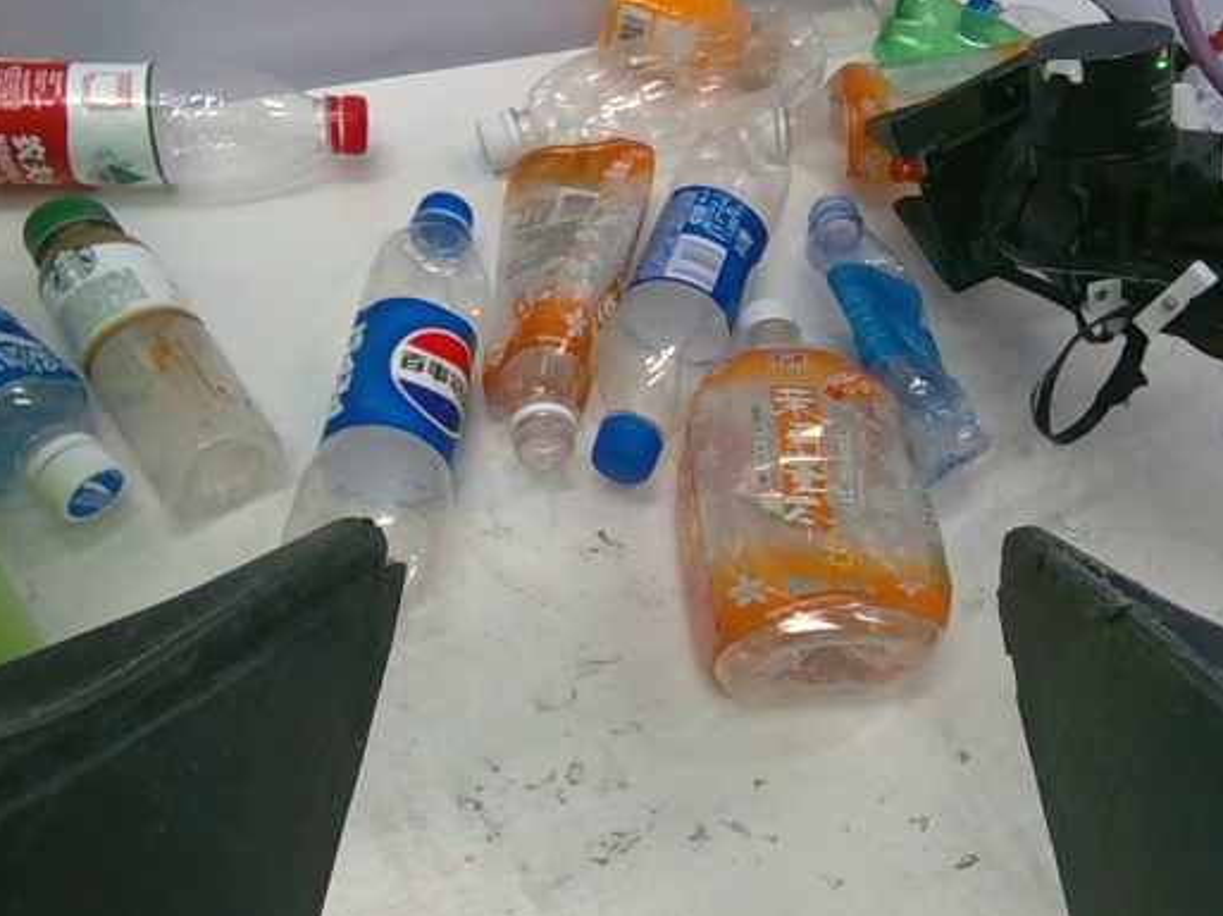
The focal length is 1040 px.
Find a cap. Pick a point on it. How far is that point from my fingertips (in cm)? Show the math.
Where the fingertips would meet: pixel (690, 543), depth: about 14.9 cm
Cap: pixel (75, 478), depth: about 40.6 cm
Ahead = object depth - fingertip depth = 40.6 - 14.9 = 25.7 cm
Right of the fingertips: about -25.3 cm
Down from the fingertips: about 0.4 cm
Straight-line distance = sqrt(ahead^2 + right^2 + down^2) = sqrt(25.7^2 + (-25.3)^2 + 0.4^2) = 36.1 cm
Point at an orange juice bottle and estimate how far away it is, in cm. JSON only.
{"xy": [804, 518], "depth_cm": 42.7}
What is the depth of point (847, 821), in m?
0.428
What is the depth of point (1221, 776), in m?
0.080
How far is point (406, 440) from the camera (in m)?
0.431
